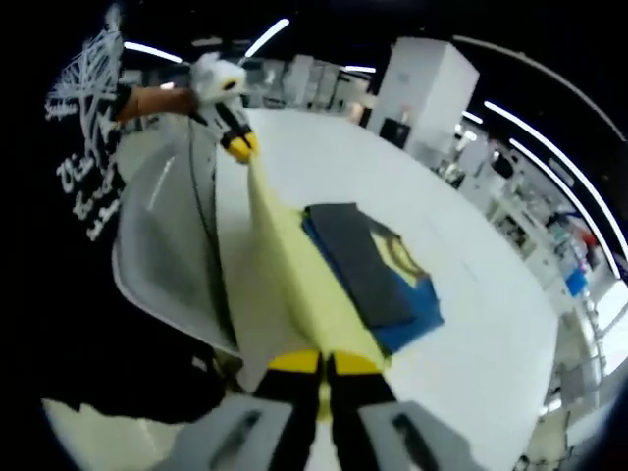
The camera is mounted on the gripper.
Compute the depth of the garment @ [373, 265] in camera coordinates. 35 centimetres.
Which of the two, the point at [491, 266] or the point at [266, 161], is further from the camera? The point at [266, 161].
how far away is the point at [398, 316] from the camera in this shot 29 centimetres.
is the point at [306, 128] closer than 60 centimetres to the camera
Yes or no? No.
